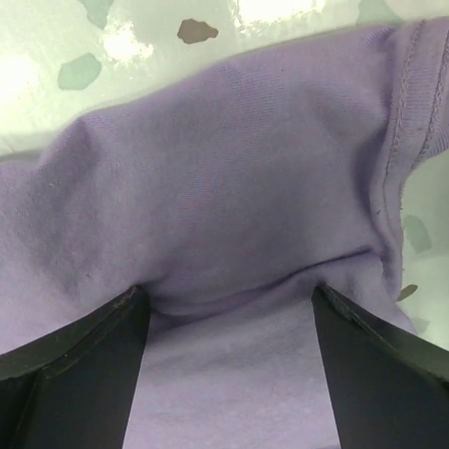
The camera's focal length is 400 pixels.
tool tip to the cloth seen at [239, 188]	4.2 cm
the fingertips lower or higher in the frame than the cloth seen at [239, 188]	lower
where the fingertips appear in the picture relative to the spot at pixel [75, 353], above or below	above
